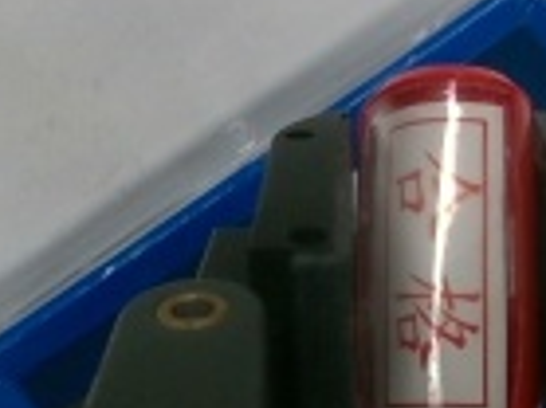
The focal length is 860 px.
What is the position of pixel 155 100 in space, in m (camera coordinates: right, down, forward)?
(-0.024, -0.022, 0.187)

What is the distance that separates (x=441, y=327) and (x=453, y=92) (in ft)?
0.097

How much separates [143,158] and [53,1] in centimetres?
4.4

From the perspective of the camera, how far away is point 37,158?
0.185 metres

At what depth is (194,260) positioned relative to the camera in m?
0.158

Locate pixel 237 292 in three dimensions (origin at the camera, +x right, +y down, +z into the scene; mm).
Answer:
(-3, 9, 84)

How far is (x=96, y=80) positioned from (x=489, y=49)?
0.272 feet

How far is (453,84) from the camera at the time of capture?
0.106m

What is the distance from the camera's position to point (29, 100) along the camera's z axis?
0.190m

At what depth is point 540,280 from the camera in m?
0.102

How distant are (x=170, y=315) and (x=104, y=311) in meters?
0.078

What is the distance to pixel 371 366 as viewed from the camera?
101 mm

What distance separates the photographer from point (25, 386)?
0.152 m

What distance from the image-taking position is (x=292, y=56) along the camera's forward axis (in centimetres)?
18.8

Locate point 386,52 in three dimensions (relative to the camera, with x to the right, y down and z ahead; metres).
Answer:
(0.025, -0.033, 0.186)

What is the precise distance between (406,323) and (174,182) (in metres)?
0.089

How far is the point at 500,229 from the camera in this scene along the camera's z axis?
10.1cm

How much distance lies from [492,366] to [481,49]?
8.7cm
